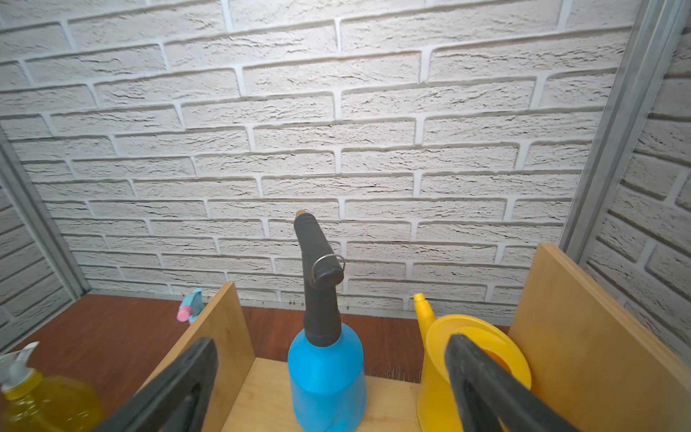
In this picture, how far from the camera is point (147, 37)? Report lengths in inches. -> Estimated at 16.8in.
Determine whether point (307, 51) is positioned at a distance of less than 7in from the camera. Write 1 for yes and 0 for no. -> 0
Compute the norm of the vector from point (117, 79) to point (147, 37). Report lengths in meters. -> My estimate is 0.106m.
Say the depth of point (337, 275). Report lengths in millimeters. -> Depth: 204mm.
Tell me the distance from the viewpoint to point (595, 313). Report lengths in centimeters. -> The depth is 17.2cm.
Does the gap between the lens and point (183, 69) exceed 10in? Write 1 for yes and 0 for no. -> 1
